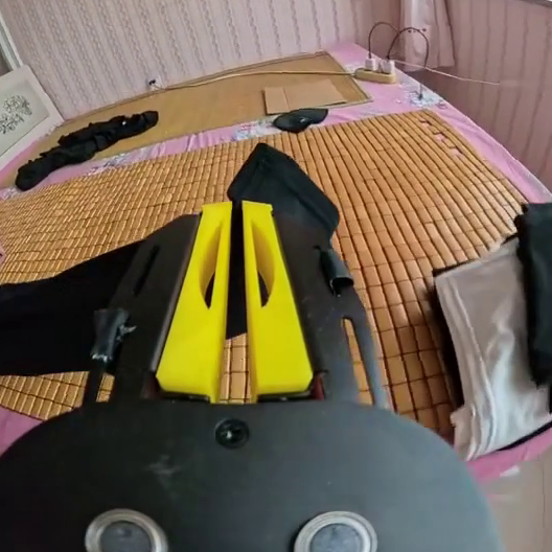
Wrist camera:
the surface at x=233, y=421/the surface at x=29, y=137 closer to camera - The surface at x=233, y=421.
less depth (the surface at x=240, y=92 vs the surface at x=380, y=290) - The surface at x=380, y=290.
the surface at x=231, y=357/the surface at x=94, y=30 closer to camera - The surface at x=231, y=357.
